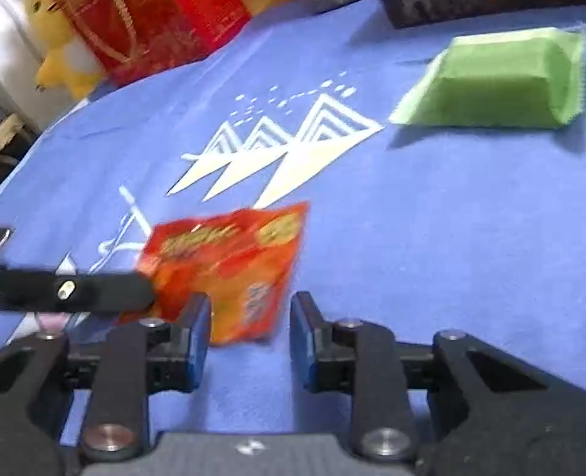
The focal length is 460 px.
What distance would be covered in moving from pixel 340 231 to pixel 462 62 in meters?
0.093

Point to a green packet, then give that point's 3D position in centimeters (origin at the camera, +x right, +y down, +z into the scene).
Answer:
(498, 81), at (8.5, -6.1, 16.8)

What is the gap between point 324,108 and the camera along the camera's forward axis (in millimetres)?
263

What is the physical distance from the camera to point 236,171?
26.9 cm

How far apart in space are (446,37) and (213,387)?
0.755 ft

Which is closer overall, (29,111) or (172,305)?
(172,305)

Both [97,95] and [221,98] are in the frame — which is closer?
[221,98]

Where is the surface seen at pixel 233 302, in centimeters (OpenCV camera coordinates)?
(-2.4, 2.6, 18.5)

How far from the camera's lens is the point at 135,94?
19.18 inches

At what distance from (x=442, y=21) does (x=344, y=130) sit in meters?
0.119

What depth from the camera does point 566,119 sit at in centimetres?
15.4

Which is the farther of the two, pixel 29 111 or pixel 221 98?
pixel 29 111

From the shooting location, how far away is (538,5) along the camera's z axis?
222 millimetres

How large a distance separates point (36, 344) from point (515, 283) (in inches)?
5.13

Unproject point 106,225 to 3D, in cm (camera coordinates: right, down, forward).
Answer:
(-12.7, -0.7, 30.1)

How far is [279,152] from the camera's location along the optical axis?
25.7cm

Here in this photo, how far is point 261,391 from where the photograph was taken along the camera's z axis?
6.23 inches

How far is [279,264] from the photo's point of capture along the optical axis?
0.623 ft
